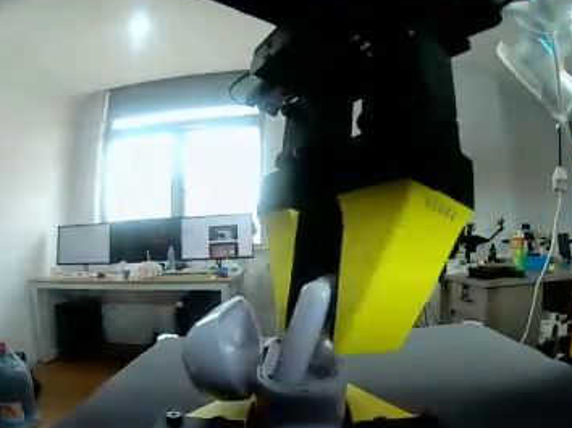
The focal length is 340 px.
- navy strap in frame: No.
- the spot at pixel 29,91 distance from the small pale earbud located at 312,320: 3.29 metres.
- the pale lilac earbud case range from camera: 0.07 metres.
